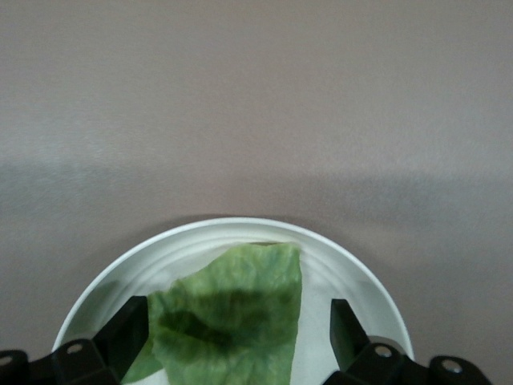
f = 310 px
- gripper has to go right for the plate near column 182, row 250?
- no
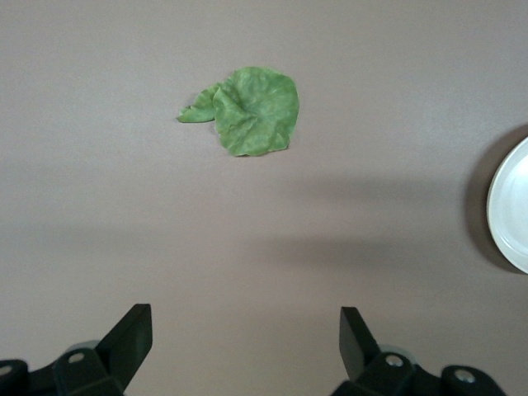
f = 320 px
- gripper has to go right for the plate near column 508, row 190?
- yes
